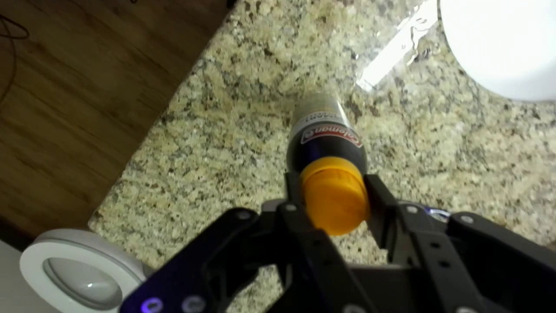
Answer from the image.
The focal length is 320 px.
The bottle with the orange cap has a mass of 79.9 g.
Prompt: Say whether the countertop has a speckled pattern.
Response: Yes, the countertop is speckled.

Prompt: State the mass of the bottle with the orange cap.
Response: The bottle's mass is 79.9 g.

Prompt: Can you tell how far the point located at 501,45 is from the camera? Answer in centimetres. Answer in JSON.
Response: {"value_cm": 37.1}

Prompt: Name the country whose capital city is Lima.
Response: Peru

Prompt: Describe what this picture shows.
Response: A black gripper is at a bottle with an orange cap over a speckled stone countertop, with a brown wood-look floor and some white objects around the edges.

